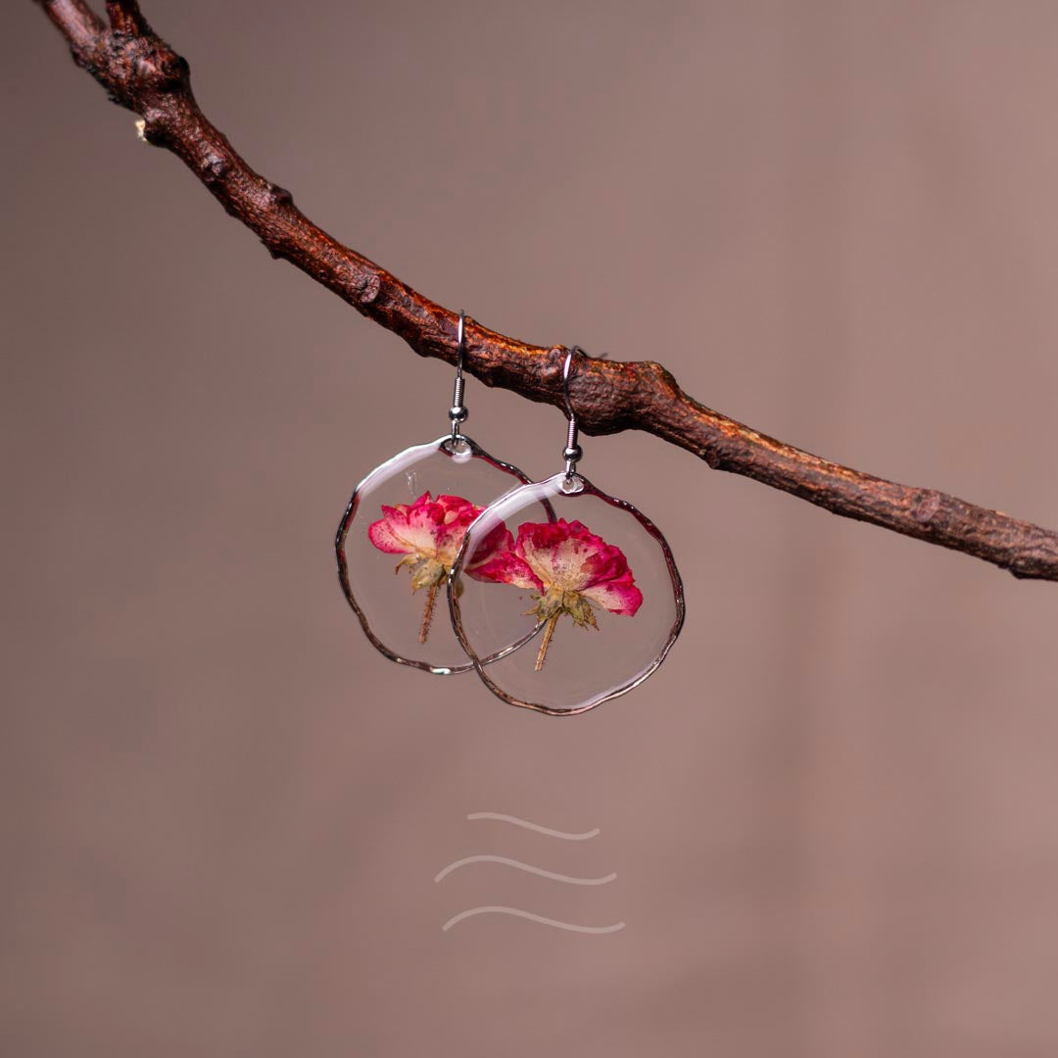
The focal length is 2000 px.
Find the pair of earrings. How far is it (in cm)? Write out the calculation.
Location: (509, 569)
Opposite edges: (351, 500), (671, 646)
Size in pixels = √((671 - 351)² + (646 - 500)²) = 352 px
Actual size ≈ 5.2 cm
Depth = focal length · actual size / size in pixels = 2000 · 5.2 / 352 = 29.5 cm
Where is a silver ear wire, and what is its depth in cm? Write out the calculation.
Location: (571, 414)
Opposite edges: (570, 348), (570, 479)
Size in pixels = 479 - 348 = 131 px
Actual size ≈ 1.9 cm
Depth = focal length · actual size / size in pixels = 2000 · 1.9 / 131 = 29.0 cm
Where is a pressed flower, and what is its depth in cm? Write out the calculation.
Location: (565, 576)
Opposite edges: (478, 563), (642, 597)
Size in pixels = √((642 - 478)² + (597 - 563)²) = 167 px
Actual size ≈ 2.4 cm
Depth = focal length · actual size / size in pixels = 2000 · 2.4 / 167 = 28.7 cm
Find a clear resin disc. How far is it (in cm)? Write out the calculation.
Location: (565, 596)
Opposite edges: (495, 503), (631, 689)
Size in pixels = √((631 - 495)² + (689 - 503)²) = 230 px
Actual size ≈ 3.4 cm
Depth = focal length · actual size / size in pixels = 2000 · 3.4 / 230 = 29.6 cm
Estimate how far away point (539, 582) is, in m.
0.293
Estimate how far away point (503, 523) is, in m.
0.289
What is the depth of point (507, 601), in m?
0.295
